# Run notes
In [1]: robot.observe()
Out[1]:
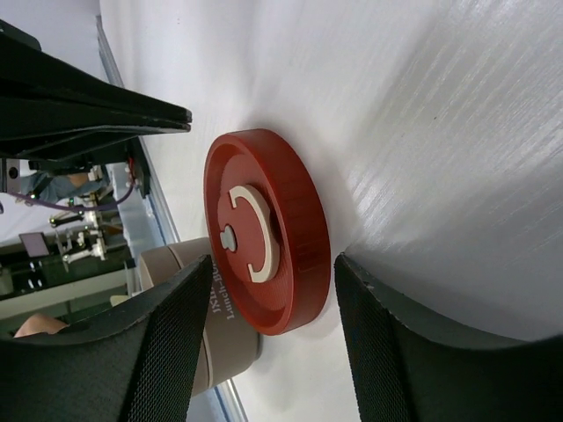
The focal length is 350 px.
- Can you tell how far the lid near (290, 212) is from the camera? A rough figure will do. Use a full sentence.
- In camera coordinates, the lid near (290, 212) has a depth of 15cm.
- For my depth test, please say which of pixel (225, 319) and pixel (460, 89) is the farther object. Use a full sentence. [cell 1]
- Between pixel (225, 319) and pixel (460, 89), the one lying at greater depth is pixel (225, 319).
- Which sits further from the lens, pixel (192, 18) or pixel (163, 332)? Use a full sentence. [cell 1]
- Between pixel (192, 18) and pixel (163, 332), the one that lies farther from the camera is pixel (192, 18).
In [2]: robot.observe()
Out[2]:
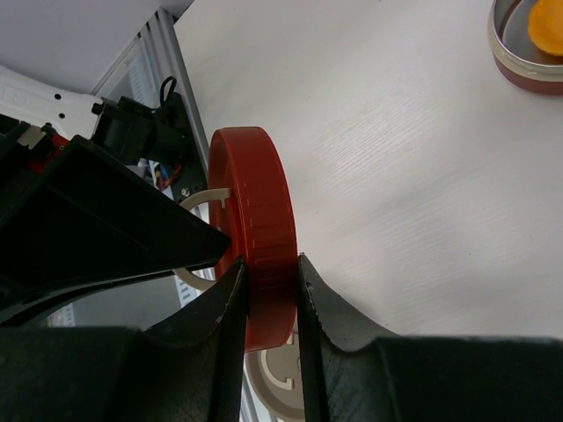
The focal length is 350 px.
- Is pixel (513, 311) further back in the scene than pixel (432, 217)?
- No.
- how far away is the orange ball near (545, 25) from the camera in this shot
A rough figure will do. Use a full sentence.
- Looking through the camera, the orange ball near (545, 25) is about 27cm away.
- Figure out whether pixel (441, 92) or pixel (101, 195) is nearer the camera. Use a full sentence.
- Comparing how far pixel (101, 195) and pixel (441, 92) are from the camera, the nearer is pixel (101, 195).
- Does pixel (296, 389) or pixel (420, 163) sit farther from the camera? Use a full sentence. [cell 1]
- Measured from the camera, the farther of pixel (296, 389) and pixel (420, 163) is pixel (296, 389).
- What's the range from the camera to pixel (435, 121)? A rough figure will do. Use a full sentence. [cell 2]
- The distance from the camera to pixel (435, 121) is 34cm.
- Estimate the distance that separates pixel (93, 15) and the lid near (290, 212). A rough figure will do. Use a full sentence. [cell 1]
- The segment joining pixel (93, 15) and the lid near (290, 212) has a length of 75cm.
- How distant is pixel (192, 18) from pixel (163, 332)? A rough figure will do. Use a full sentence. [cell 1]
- Measured in 3D, the distance from pixel (163, 332) to pixel (192, 18) is 23cm.
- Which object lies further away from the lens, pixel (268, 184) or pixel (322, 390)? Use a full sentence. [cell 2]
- Of the two, pixel (268, 184) and pixel (322, 390), the farther is pixel (268, 184).
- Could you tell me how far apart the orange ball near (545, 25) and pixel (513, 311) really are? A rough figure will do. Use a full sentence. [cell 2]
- The segment joining the orange ball near (545, 25) and pixel (513, 311) has a length of 23cm.
